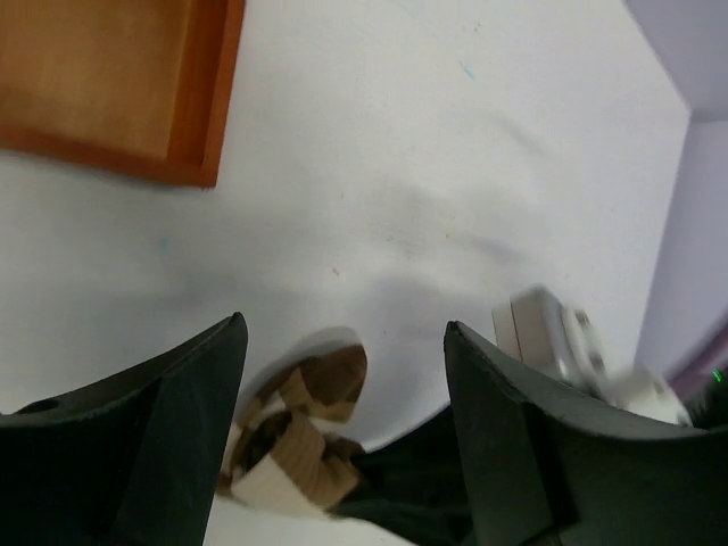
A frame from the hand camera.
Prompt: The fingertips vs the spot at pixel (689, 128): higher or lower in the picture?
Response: In the picture, the fingertips appear lower than the spot at pixel (689, 128).

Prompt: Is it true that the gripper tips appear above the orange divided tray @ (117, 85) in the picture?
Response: No.

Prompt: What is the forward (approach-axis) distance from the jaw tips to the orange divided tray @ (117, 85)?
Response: 9.3 centimetres in the pointing direction.

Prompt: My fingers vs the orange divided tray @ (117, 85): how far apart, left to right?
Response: 9.6 centimetres left or so.

